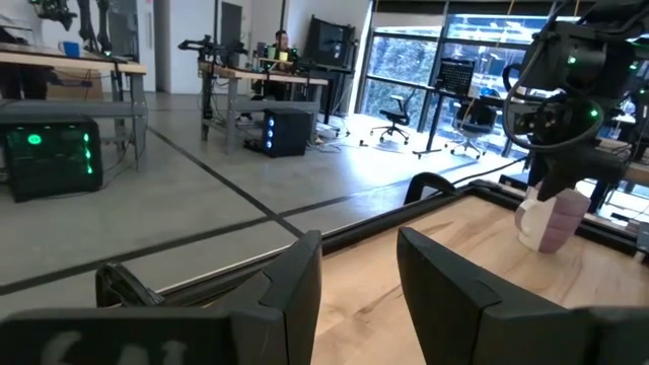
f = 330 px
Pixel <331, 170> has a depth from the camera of 323.0 cm.
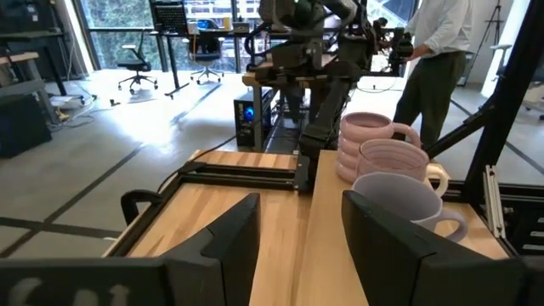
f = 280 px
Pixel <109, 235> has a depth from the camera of 164.5 cm.
